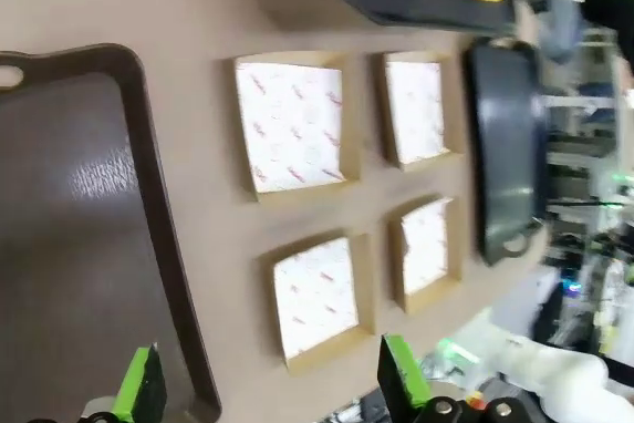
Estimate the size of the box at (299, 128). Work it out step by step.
Real size ≈ 15.7 cm
Edges: (290, 52), (308, 197)
Size in the image = √((308 - 290)² + (197 - 52)²) = 146 px
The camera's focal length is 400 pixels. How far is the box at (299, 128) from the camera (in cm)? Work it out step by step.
Depth = focal length × real size / size in the image = 400 × 15.7 / 146 = 43.0 cm
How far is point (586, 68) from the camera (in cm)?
289.2
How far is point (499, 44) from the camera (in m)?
0.588
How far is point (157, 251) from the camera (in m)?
0.353
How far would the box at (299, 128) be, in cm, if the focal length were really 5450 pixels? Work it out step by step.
Depth = focal length × real size / size in the image = 5450 × 15.7 / 146 = 586.1 cm
